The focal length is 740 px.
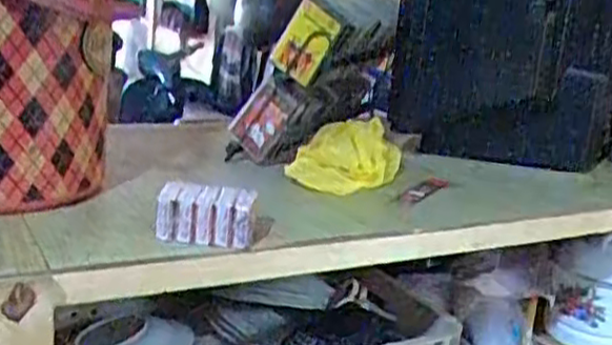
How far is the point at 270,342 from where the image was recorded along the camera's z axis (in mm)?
1135

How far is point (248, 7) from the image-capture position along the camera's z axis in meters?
2.414

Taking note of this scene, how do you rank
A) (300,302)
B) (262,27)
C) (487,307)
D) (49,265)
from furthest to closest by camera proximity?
(262,27) > (487,307) > (300,302) > (49,265)

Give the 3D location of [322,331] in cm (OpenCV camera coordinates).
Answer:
(2.5, 24.4, 113.1)

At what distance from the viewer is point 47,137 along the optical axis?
787mm

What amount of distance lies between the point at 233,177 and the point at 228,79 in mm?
1766

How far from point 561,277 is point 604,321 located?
4.93 inches

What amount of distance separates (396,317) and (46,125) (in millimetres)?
663

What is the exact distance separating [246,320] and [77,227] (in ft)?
1.335

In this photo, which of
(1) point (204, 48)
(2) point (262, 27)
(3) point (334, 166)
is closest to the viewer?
(3) point (334, 166)

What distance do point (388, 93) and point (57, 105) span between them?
25.91 inches

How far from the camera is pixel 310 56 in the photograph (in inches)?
37.97

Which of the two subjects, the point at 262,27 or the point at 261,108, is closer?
the point at 261,108

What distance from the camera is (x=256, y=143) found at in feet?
3.419

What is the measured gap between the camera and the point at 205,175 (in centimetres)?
106.8

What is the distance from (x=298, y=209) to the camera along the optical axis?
3.411 feet

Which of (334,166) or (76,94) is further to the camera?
(334,166)

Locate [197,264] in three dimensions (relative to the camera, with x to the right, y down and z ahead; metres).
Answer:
(-0.109, 0.092, 0.742)

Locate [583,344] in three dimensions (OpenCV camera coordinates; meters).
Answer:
(0.499, 0.310, 1.332)

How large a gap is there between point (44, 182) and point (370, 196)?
0.417 metres

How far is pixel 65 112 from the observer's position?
0.796 m

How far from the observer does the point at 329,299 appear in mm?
1143
